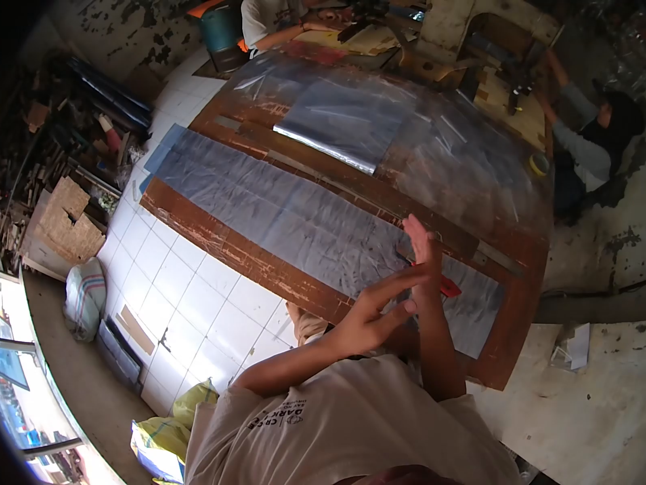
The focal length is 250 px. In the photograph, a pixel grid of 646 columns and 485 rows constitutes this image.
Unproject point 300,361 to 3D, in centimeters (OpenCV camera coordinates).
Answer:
(-3.6, 17.1, 33.5)

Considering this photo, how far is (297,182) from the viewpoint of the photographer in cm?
61.5

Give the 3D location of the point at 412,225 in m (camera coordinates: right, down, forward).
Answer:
(0.162, -0.031, 0.437)

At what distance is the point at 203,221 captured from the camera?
2.138ft

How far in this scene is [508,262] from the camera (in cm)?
53.8

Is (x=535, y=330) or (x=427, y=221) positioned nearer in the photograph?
(x=427, y=221)

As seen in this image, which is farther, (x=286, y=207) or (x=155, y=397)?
(x=155, y=397)

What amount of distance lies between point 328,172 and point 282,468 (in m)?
0.618

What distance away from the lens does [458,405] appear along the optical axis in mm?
309

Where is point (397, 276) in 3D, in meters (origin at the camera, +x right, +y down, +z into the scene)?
(0.093, 0.043, 0.302)

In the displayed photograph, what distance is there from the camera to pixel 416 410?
23.5cm

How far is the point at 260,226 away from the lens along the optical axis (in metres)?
0.612

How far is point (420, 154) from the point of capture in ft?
2.063

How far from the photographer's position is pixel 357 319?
11.47 inches

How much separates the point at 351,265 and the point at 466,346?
350 millimetres

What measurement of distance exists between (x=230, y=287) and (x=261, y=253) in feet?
3.978

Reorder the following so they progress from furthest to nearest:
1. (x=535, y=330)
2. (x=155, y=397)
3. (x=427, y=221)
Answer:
(x=155, y=397)
(x=535, y=330)
(x=427, y=221)

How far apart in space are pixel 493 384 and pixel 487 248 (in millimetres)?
369

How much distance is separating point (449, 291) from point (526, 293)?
0.874 feet

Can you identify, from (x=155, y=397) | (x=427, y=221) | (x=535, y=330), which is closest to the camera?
(x=427, y=221)

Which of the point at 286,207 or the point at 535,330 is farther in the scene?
the point at 535,330

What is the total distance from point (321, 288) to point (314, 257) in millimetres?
75

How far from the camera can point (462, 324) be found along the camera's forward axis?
0.505 metres
